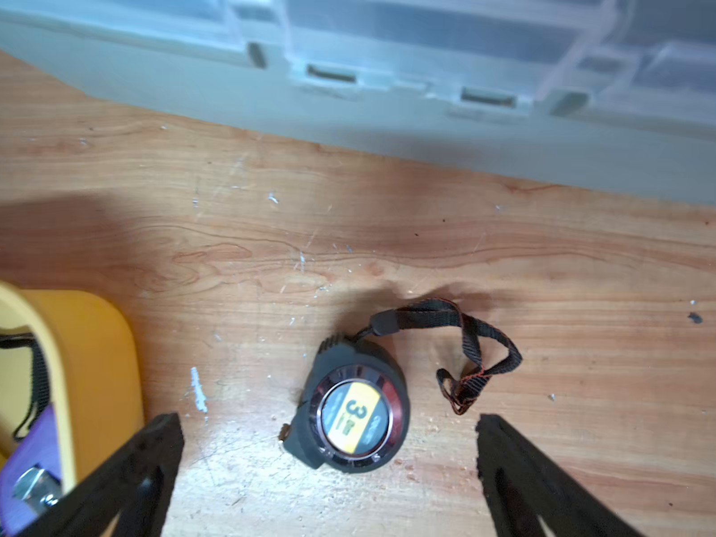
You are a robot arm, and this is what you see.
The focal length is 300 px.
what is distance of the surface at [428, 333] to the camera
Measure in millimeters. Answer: roughly 192 mm
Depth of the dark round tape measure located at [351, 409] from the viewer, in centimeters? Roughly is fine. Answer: roughly 15 cm
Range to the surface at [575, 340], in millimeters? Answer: roughly 194 mm
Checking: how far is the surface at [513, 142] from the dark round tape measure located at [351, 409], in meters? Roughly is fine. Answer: roughly 0.14 m
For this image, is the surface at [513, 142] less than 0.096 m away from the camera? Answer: nope
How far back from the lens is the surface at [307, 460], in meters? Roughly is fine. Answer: roughly 0.15 m
